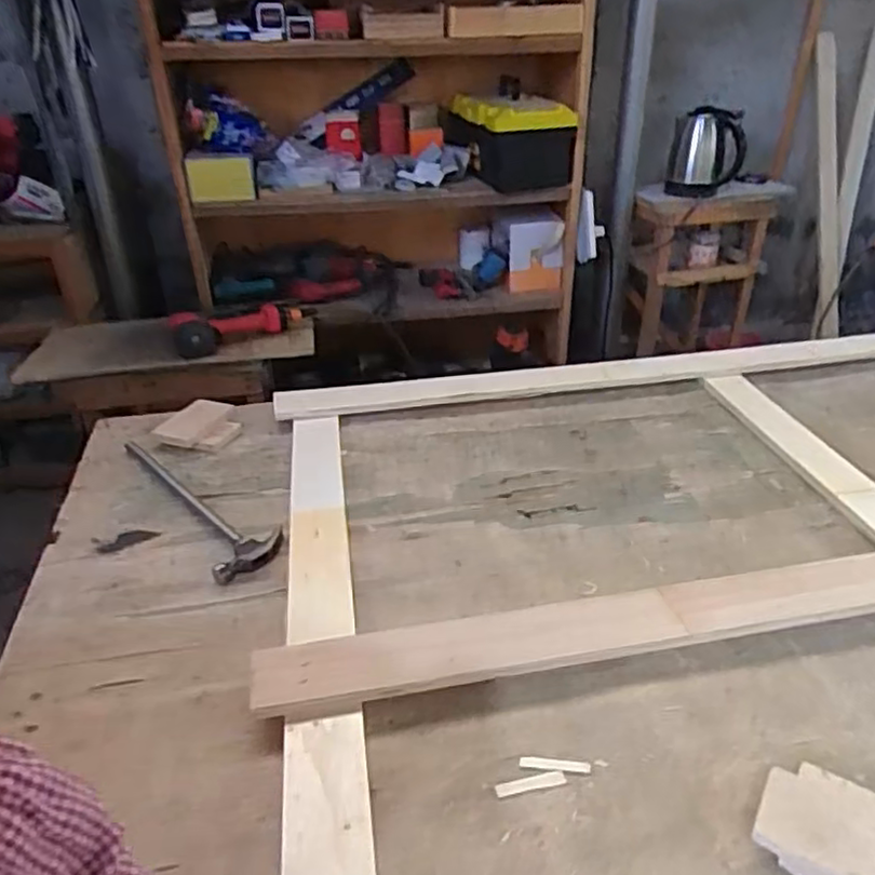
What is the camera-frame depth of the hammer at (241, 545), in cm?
96.8
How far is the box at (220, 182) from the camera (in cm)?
178.3
